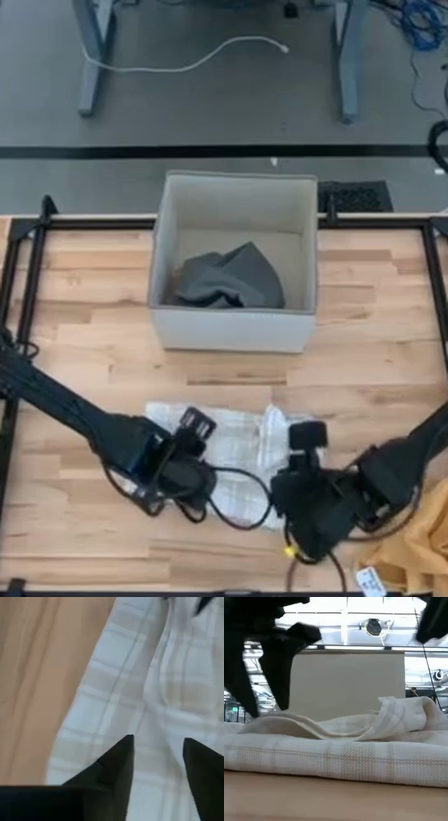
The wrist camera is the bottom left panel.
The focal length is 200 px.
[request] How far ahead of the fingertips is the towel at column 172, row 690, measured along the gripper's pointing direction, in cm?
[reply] It's 13.6 centimetres.
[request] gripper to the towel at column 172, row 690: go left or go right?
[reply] Confirmed: right.
